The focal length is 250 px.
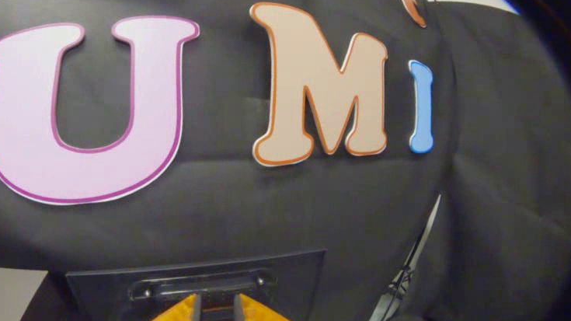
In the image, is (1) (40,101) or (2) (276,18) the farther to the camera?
(2) (276,18)

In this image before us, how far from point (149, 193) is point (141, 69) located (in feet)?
0.787

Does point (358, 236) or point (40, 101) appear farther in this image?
point (358, 236)

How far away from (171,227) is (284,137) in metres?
0.283

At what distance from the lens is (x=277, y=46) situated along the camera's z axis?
448 mm

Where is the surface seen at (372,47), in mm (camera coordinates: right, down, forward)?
(240, -332, 571)

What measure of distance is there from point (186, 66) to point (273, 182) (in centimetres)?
29.1

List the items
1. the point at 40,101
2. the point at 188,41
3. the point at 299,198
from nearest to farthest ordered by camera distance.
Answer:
1. the point at 40,101
2. the point at 188,41
3. the point at 299,198

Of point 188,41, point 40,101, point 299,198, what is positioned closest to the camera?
point 40,101

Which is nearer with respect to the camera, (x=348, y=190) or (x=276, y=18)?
(x=276, y=18)

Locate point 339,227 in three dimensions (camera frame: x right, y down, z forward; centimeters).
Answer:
(14.3, 18.5, 61.3)

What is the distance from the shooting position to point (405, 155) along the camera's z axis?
69.4cm

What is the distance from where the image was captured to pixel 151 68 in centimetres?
34.7

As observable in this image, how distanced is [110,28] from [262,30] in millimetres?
278

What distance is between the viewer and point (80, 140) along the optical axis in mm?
303

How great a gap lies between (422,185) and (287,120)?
57.4cm

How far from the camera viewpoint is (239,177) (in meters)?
0.455

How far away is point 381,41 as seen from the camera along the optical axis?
59.6cm

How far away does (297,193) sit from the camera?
526mm

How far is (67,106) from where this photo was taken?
28.5 centimetres

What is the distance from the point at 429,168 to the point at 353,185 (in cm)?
39.0

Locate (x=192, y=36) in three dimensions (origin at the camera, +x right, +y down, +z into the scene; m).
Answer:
(-0.142, -0.253, 0.374)

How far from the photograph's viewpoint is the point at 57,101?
27.4 cm
